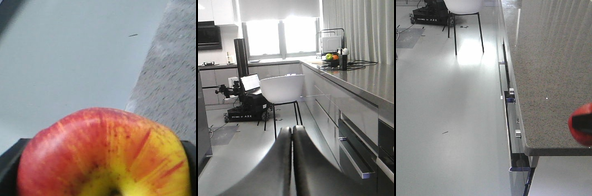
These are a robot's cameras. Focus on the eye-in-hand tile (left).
Question: hey which is further back, the spot at x=108, y=13 or the apple at x=104, y=156
Answer: spot at x=108, y=13

Question: How far does the camera sit from the spot at x=177, y=7 in centimetres? Number only.
Answer: 37.2

Question: What's the depth of the spot at x=82, y=37 in this frame in centimetres? Number only.
Answer: 152.1

Question: How long would a straight line from the apple at x=104, y=156 to the spot at x=121, y=132 be in centimetres? Number only.
Answer: 1.0

Question: Give the depth of the spot at x=121, y=195 relative to the camera. (Unit: centimetres) Number only.
Answer: 9.1

Question: Determine the distance from the spot at x=82, y=37 to the spot at x=111, y=111. (Unit: centimetres) Number only.
Answer: 146.4

Question: What's the distance from my viewpoint to the spot at x=4, y=39 in centimetres? Number only.
Answer: 172.1

